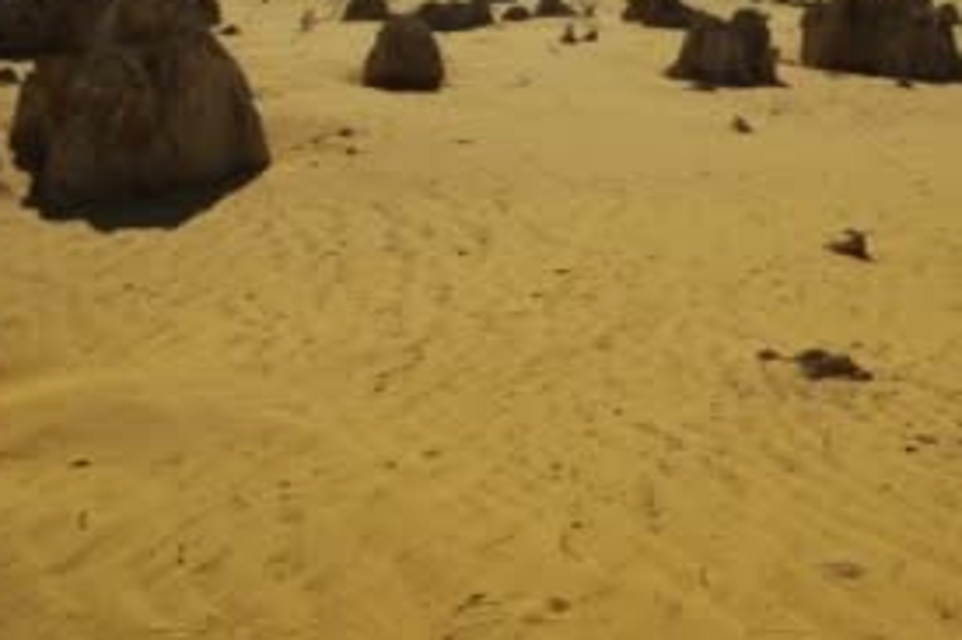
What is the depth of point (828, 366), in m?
5.967
